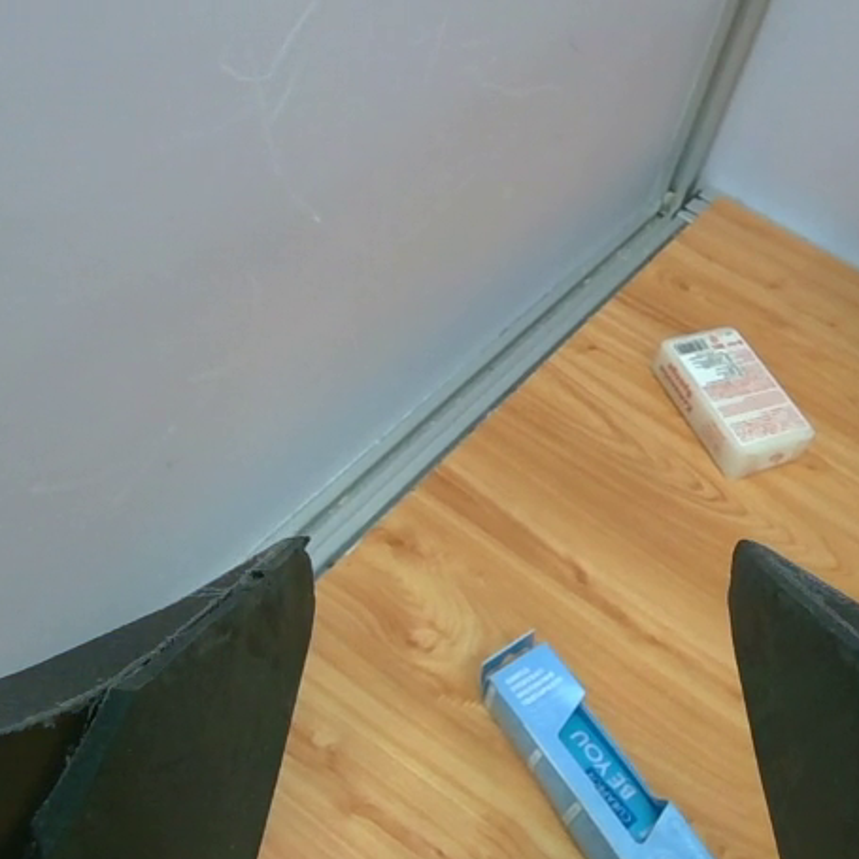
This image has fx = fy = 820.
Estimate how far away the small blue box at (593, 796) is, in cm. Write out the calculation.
True size ≈ 4.2 cm
Edge pixels: (562, 819), (633, 768)
Size in the image = √((633 - 562)² + (819 - 768)²) = 87 px
Depth = focal length × true size / size in the image = 820 × 4.2 / 87 = 39.6 cm
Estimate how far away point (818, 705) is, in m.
0.104
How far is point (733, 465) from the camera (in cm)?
54.7
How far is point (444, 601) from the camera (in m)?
0.457
